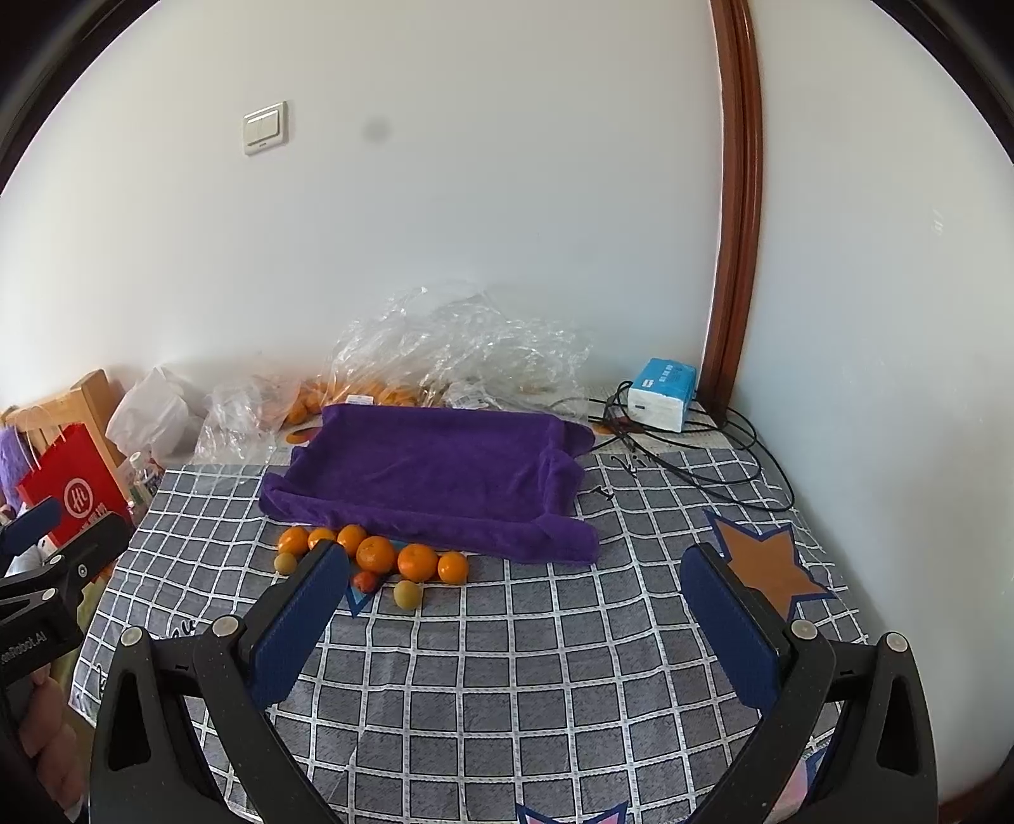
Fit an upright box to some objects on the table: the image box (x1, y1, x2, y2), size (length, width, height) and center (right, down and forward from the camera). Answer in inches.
- small yellow-green fruit: [394, 580, 423, 610], [1.0, 0.8, 0.6], [-3.6, 6.7, 12.7] in
- orange fruit: [397, 544, 438, 583], [1.3, 1.3, 0.9], [-3.4, 5.8, 13.8] in
- orange fruit: [437, 551, 468, 585], [1.1, 1.0, 0.7], [-2.1, 5.9, 13.8] in
- orange fruit: [356, 536, 396, 575], [1.4, 1.2, 1.0], [-5.1, 5.7, 14.0] in

